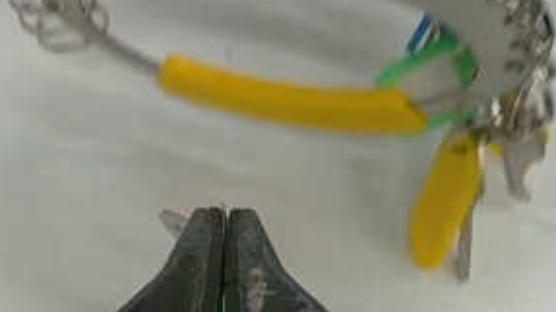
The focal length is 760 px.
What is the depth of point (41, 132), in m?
0.26
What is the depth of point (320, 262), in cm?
23.3
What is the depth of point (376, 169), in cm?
24.5
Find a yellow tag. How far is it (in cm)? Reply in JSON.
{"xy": [454, 177], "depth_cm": 21.1}
